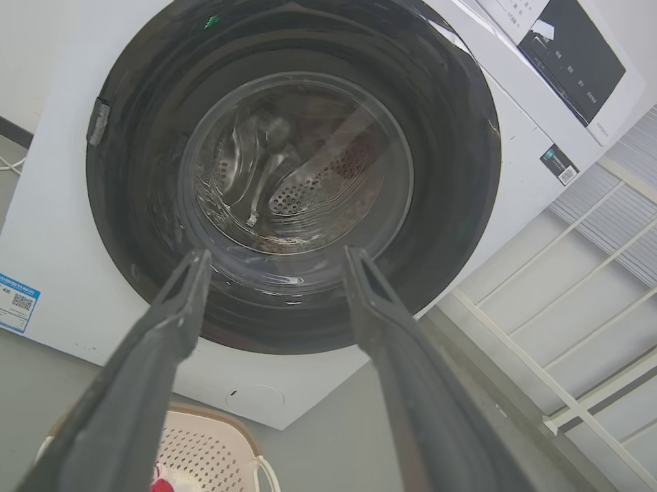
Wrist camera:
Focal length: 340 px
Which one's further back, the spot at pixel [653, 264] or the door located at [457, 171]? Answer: The spot at pixel [653, 264]
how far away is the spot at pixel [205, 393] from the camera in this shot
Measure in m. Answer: 0.625 meters
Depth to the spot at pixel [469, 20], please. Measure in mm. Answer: 372 millimeters
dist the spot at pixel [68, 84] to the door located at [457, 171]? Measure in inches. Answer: 17.9 inches
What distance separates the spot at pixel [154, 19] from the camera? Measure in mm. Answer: 293 millimeters
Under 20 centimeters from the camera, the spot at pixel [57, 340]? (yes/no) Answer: No
